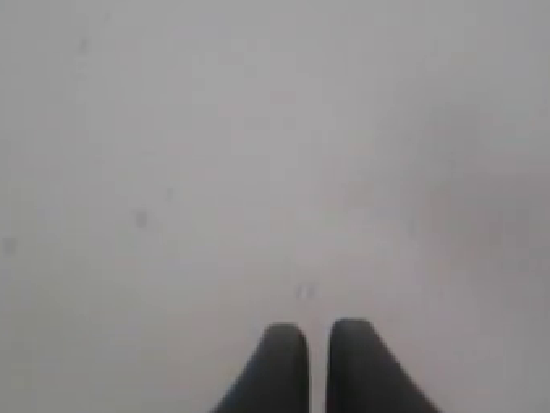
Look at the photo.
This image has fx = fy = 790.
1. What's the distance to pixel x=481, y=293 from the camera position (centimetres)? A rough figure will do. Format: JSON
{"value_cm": 63}
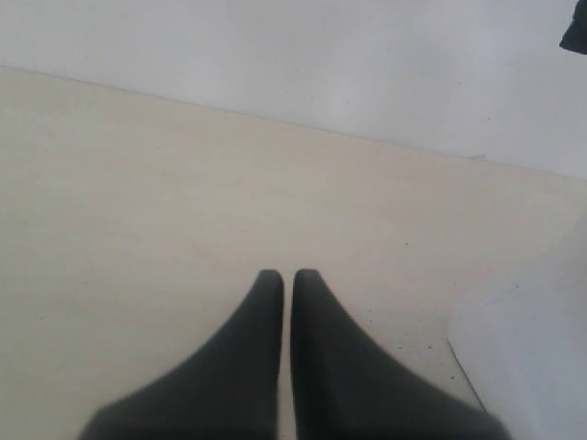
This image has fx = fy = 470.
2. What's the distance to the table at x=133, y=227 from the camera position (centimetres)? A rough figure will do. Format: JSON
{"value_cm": 43}
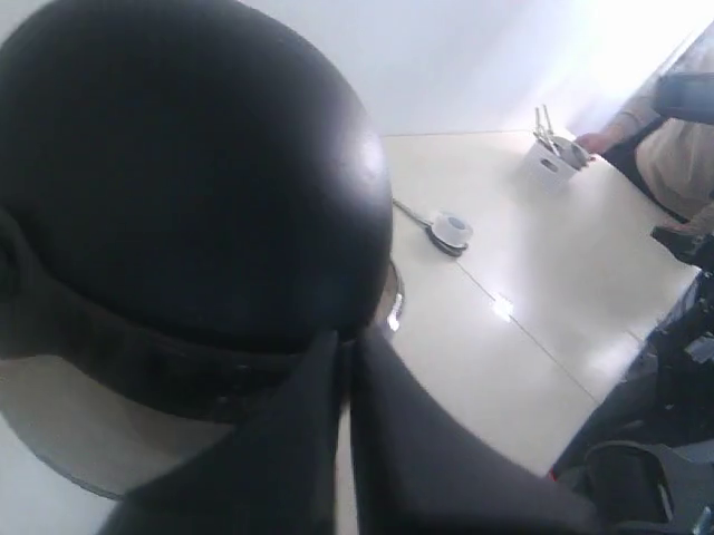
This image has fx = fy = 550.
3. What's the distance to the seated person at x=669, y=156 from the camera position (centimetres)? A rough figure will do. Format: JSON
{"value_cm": 153}
